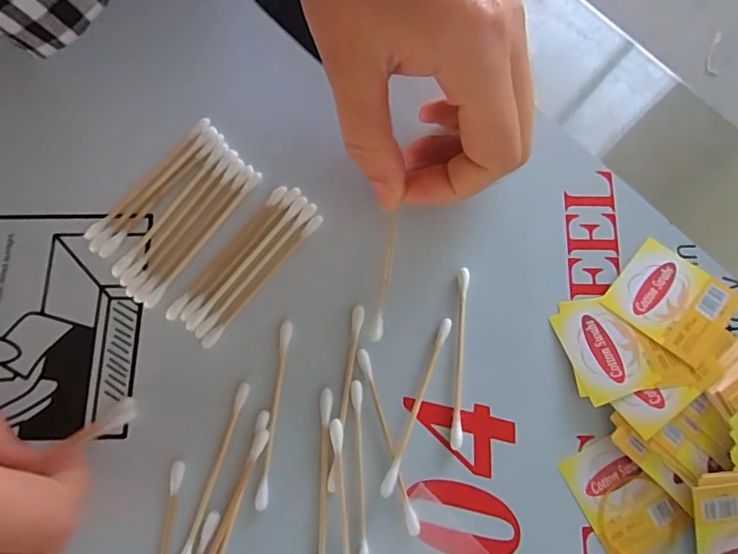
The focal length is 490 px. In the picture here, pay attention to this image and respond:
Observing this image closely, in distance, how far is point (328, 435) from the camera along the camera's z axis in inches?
7.40

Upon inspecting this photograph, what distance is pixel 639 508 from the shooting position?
7.23 inches

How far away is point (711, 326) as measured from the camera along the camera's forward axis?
0.624ft

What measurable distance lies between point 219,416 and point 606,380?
153 mm

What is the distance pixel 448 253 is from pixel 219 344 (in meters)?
0.101

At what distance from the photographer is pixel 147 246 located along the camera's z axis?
208 millimetres

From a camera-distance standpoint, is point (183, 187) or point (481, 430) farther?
point (183, 187)

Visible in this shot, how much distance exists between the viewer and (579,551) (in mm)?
181

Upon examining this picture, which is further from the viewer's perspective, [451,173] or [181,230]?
[181,230]

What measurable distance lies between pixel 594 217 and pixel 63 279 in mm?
228

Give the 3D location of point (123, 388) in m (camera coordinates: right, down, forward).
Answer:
(-0.098, 0.044, 0.196)

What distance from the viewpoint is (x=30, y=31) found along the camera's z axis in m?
0.173

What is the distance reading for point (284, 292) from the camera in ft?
0.666

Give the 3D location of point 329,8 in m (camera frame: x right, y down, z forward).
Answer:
(-0.013, -0.090, 0.165)

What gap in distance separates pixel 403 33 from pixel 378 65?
17 mm

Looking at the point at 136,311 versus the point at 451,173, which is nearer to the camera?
the point at 451,173

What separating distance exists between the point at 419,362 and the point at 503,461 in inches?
1.97

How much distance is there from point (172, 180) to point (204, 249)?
34 mm

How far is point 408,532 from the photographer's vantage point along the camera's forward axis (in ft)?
0.592

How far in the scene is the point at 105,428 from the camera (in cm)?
19.2

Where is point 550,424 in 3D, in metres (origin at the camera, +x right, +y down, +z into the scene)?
(0.072, 0.058, 0.191)
